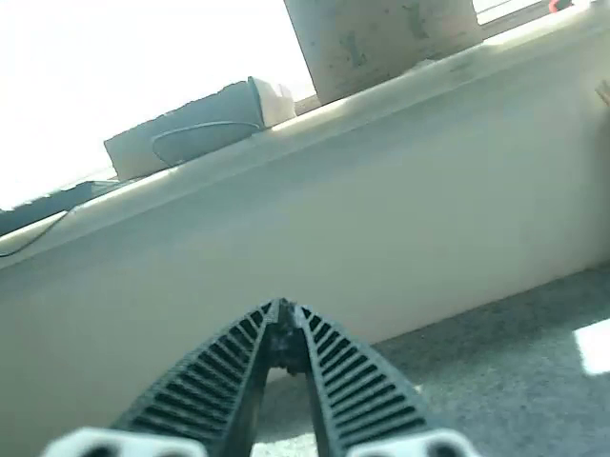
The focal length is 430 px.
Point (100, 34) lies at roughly 62 centimeters from the camera.
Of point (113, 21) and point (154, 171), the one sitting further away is point (113, 21).
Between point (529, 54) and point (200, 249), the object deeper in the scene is point (200, 249).
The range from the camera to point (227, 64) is 63 centimeters.
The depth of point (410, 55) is 46 centimeters.
